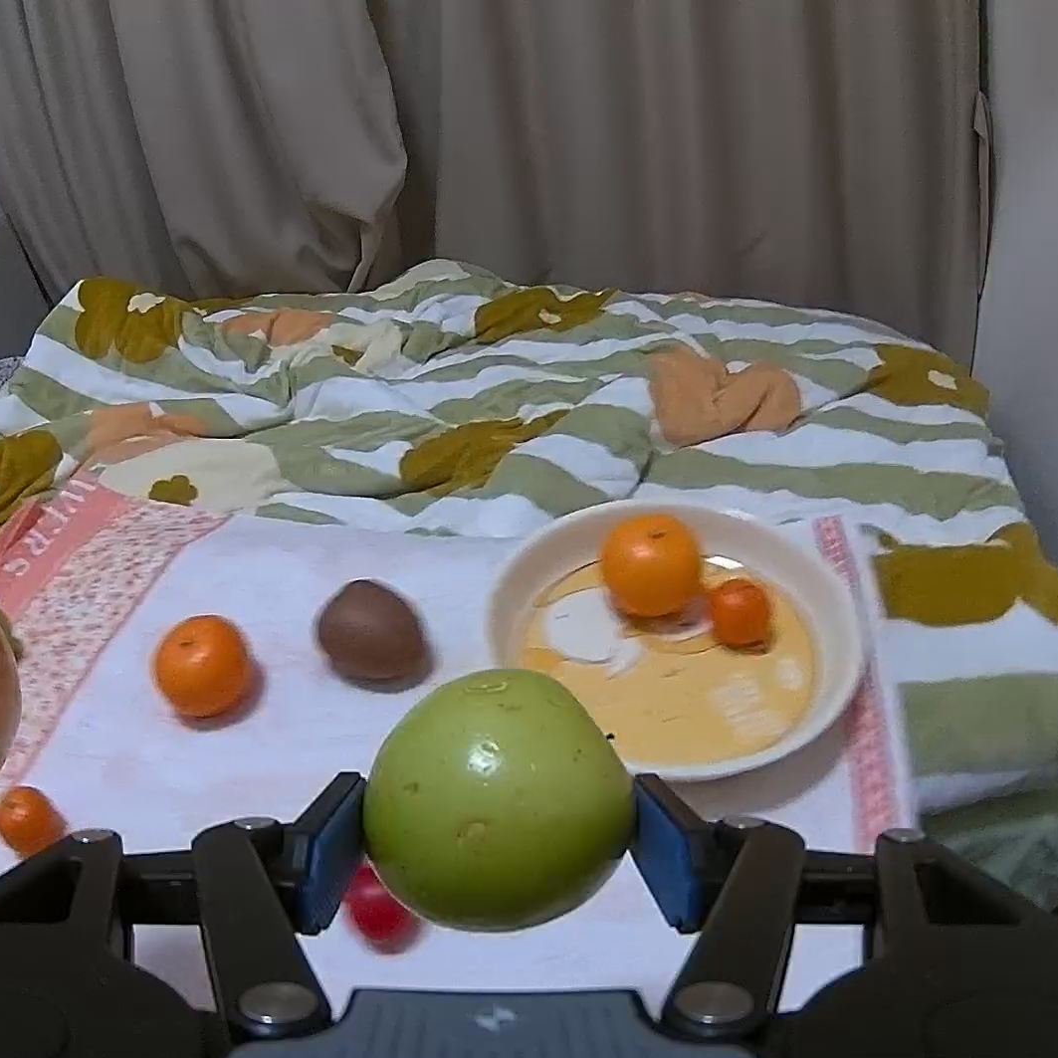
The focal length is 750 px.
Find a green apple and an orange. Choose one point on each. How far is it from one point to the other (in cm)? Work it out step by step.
Green apple: at (497, 810), depth ≈ 11.7 cm
Orange: at (652, 554), depth ≈ 38.7 cm
Difference in the image plane ≈ 10.5 cm
Depth difference = 38.7 - 11.7 = 27.0 cm
Total distance = √(difference in the image plane² + depth difference²) = √(10.5² + 27.0²) = 29.0 cm
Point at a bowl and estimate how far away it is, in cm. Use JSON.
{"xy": [558, 549], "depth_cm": 43.8}
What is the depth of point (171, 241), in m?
1.391
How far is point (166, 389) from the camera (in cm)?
108.6
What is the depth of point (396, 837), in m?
0.122
